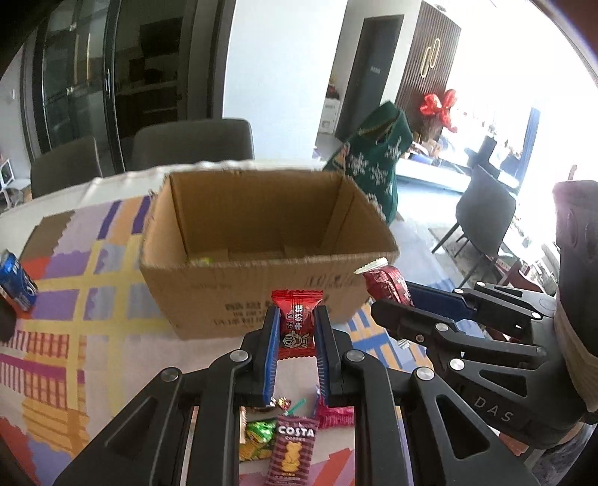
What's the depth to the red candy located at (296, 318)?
~0.118 metres
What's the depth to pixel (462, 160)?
~2.649 metres
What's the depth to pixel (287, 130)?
~1.275 metres
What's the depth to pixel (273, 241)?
~0.358 metres
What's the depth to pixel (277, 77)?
~1.000 metres
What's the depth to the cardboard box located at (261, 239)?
~0.349 metres
